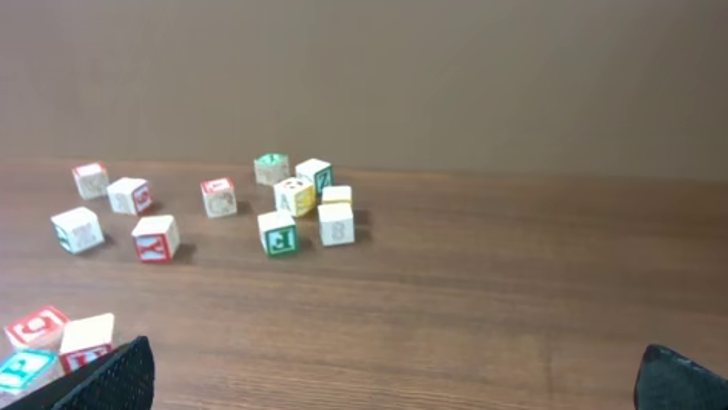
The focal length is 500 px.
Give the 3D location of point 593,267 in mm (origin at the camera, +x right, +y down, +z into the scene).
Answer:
(205, 56, 436)

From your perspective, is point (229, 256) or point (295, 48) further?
point (295, 48)

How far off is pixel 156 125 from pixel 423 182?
1.169ft

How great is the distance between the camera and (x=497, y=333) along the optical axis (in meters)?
0.37

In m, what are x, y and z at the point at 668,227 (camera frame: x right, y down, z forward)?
(0.313, 0.023, 0.493)

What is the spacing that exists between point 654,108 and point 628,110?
2.9 cm

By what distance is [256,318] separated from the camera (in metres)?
0.40

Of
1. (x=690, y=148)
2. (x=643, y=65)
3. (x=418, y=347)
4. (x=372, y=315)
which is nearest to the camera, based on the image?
(x=418, y=347)

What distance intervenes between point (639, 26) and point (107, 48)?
623 millimetres

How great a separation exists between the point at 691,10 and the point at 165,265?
0.59m

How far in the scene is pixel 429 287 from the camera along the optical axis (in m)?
0.42

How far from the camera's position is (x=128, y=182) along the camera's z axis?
556 mm

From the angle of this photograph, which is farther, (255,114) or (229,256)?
(255,114)

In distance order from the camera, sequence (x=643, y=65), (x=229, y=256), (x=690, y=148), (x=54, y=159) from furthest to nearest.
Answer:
(x=54, y=159) > (x=690, y=148) > (x=643, y=65) > (x=229, y=256)

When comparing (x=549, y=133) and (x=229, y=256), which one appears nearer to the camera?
(x=229, y=256)

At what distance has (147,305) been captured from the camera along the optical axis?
16.38 inches

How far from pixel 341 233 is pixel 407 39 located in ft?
0.79

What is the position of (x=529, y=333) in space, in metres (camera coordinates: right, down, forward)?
(0.123, 0.095, 0.367)

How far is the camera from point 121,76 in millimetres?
640

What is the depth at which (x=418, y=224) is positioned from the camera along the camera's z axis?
517 millimetres

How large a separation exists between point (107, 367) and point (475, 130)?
1.827ft

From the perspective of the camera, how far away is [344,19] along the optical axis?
0.56m

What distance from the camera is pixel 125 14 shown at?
0.60 m
